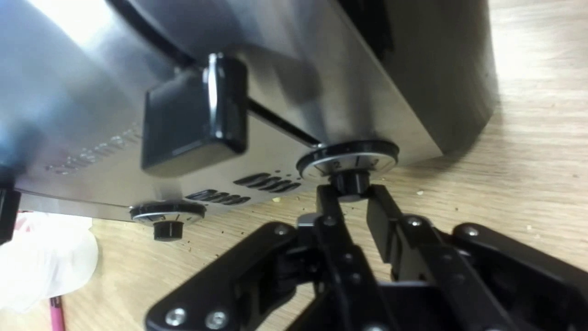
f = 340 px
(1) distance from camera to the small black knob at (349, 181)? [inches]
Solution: 6.1in
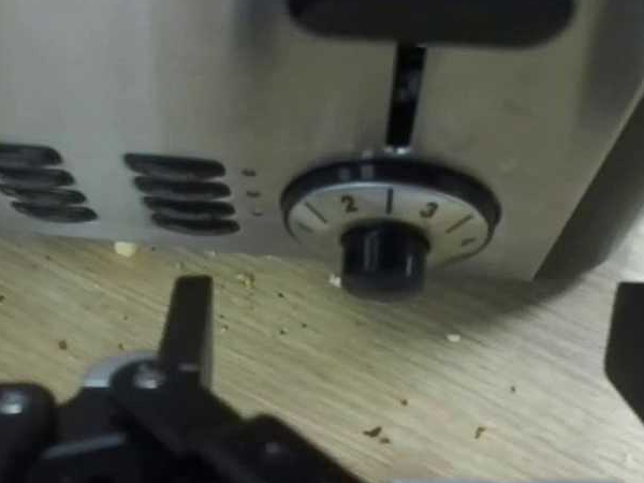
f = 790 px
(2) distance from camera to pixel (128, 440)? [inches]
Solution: 4.3in
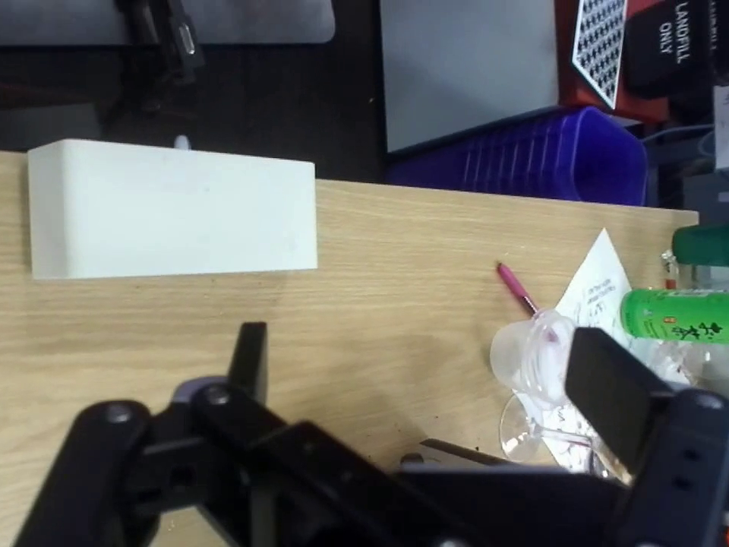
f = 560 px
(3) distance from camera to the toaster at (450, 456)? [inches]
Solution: 18.6in
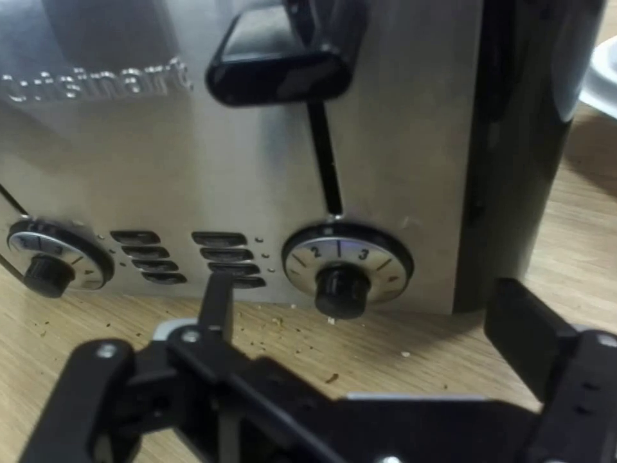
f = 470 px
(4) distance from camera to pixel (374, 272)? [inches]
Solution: 7.0in
